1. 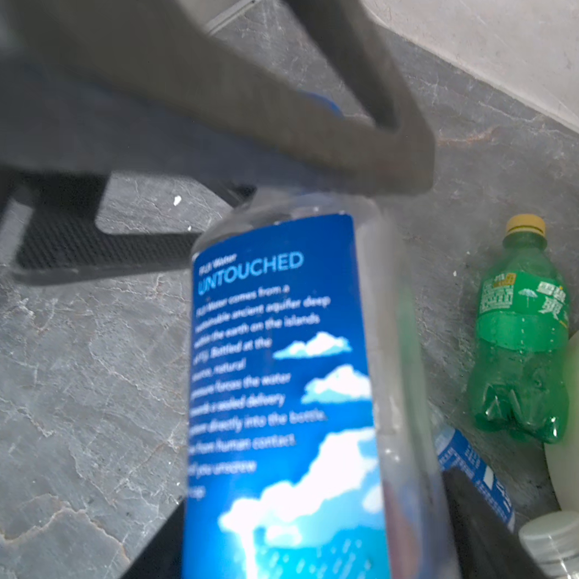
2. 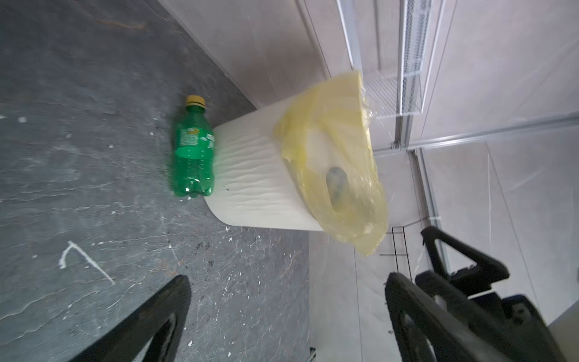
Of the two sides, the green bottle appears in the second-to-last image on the right.
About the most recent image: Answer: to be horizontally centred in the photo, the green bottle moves right.
